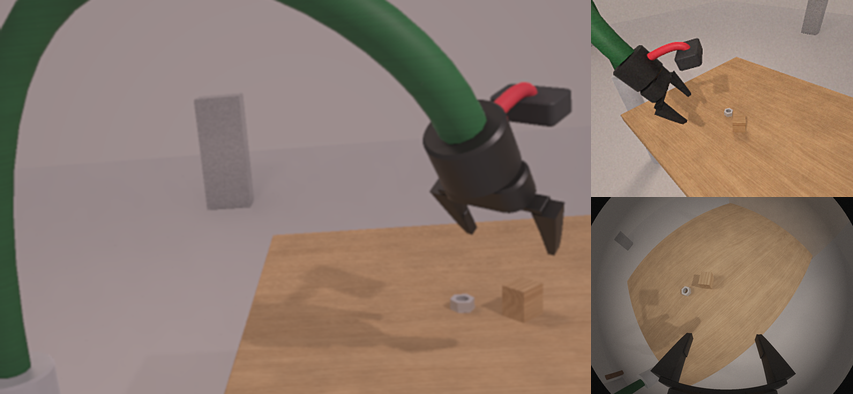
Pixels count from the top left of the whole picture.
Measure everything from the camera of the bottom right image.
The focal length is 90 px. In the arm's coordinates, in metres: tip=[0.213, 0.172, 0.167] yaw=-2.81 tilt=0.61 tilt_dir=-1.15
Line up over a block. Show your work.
Block: pixel (706, 280)
Spot straight below the gripper: (727, 326)
Error right in the picture ≈ -0.052 m
Error up in the picture ≈ 0.115 m
Picture right, in the arm's axes = (cos(yaw), sin(yaw)) = (cos(-2.81), sin(-2.81)) = (-0.946, -0.326)
Picture up, in the arm's axes = (-sin(yaw), cos(yaw)) = (0.326, -0.946)
Move = error right × picture right + error up × picture up = -0.052 × (-0.946, -0.326) + 0.115 × (0.326, -0.946) = (0.087, -0.092) m
Goal = tip + move = (0.213, 0.172) + (0.087, -0.092) = (0.300, 0.080) m
Distance to move = √(0.087² + (-0.092)²) = 0.127 m
Already lined up (within 0.02 m)? 0.127 ≥ 0.02, so no
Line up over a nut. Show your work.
Nut: pixel (684, 290)
Spot straight below the gripper: (727, 326)
Error right in the picture ≈ -0.131 m
Error up in the picture ≈ 0.099 m
Picture right, in the arm's axes = (cos(yaw), sin(yaw)) = (cos(-2.81), sin(-2.81)) = (-0.946, -0.326)
Picture up, in the arm's axes = (-sin(yaw), cos(yaw)) = (0.326, -0.946)
Move = error right × picture right + error up × picture up = -0.131 × (-0.946, -0.326) + 0.099 × (0.326, -0.946) = (0.156, -0.051) m
Goal = tip + move = (0.213, 0.172) + (0.156, -0.051) = (0.369, 0.121) m
Distance to move = √(0.156² + (-0.051)²) = 0.164 m
Already lined up (within 0.02 m)? 0.164 ≥ 0.02, so no
